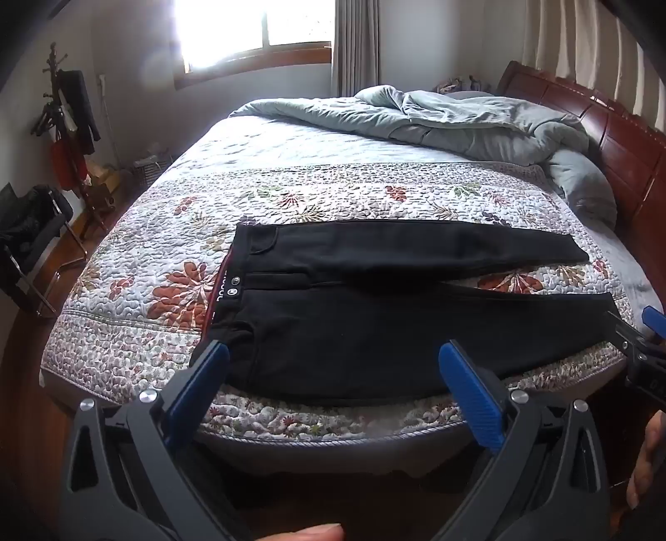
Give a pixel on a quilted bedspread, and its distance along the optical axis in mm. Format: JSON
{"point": [137, 333], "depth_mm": 343}
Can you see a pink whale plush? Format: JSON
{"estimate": false}
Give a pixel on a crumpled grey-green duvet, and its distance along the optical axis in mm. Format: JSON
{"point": [458, 121], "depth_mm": 816}
